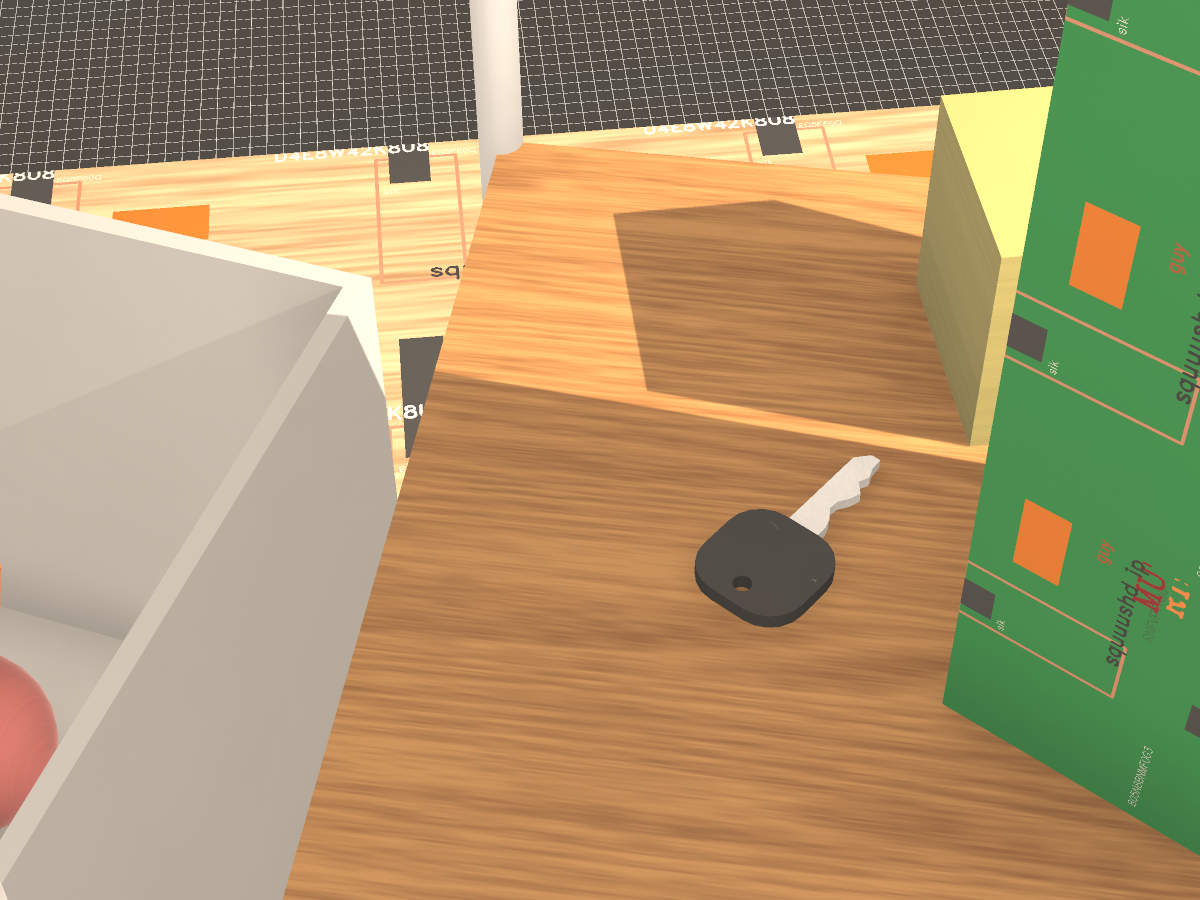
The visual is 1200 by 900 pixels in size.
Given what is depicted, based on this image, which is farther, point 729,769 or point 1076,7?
point 729,769

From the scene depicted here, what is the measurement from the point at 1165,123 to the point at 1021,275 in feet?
0.136

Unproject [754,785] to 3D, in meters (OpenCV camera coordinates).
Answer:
(0.029, 0.063, 0.398)

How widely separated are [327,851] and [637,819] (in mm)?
57

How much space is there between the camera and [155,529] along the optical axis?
2.495 feet

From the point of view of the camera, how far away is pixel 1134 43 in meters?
0.289

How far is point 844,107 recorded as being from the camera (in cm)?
223.7

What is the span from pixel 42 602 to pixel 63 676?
31mm

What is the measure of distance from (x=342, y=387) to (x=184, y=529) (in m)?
0.144

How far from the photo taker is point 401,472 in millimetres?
884

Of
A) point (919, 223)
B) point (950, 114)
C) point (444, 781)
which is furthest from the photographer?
point (919, 223)

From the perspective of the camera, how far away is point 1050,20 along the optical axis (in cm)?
233.8

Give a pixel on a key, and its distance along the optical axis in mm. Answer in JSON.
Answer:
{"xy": [779, 553], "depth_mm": 432}

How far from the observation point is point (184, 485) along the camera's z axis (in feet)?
2.414

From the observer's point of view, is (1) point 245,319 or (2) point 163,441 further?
(2) point 163,441

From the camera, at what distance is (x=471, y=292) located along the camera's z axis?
19.34 inches

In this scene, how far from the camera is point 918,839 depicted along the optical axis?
1.277 ft

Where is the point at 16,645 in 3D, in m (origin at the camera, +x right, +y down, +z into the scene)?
(-0.224, 0.075, 0.820)
